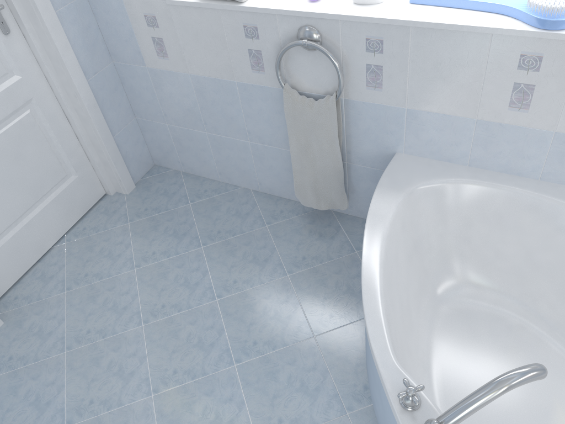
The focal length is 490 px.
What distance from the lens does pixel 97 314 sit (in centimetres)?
218

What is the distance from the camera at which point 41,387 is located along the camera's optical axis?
196 cm

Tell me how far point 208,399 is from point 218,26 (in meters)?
1.47

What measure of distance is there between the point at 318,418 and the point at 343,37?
1365 mm

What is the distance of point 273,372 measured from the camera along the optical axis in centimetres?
188

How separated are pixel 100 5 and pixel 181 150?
805mm

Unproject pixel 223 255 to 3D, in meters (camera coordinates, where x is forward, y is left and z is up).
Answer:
(2.33, 0.28, -0.21)

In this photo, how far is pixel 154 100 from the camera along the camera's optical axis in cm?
250

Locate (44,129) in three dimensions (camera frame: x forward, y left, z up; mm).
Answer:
(2322, 1127, 391)

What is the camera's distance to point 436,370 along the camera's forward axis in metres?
1.78

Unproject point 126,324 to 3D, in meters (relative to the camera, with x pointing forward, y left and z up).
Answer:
(2.12, 0.68, -0.49)

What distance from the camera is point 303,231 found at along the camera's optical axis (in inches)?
93.7

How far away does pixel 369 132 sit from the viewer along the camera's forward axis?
200 cm

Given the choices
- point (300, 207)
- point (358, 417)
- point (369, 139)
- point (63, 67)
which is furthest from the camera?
point (300, 207)

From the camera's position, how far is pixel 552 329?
182 cm

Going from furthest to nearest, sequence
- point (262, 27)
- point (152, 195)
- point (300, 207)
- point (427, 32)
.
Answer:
1. point (152, 195)
2. point (300, 207)
3. point (262, 27)
4. point (427, 32)

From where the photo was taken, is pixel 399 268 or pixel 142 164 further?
pixel 142 164

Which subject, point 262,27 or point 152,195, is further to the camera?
point 152,195

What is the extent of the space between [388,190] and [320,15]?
68 cm

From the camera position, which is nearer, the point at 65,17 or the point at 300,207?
the point at 65,17

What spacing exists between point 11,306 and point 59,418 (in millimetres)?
685

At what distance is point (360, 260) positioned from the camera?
2.21 m

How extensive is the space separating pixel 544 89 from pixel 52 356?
6.96ft
